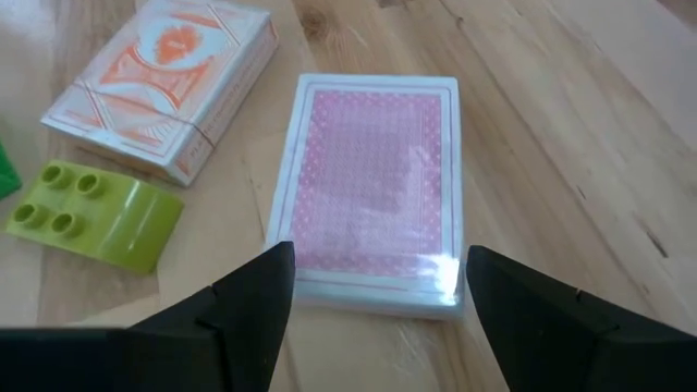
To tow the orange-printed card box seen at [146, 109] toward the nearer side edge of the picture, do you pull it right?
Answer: No
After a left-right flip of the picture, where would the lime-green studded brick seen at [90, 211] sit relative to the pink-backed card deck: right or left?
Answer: Right
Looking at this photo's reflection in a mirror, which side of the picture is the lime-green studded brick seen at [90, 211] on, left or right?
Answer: Right
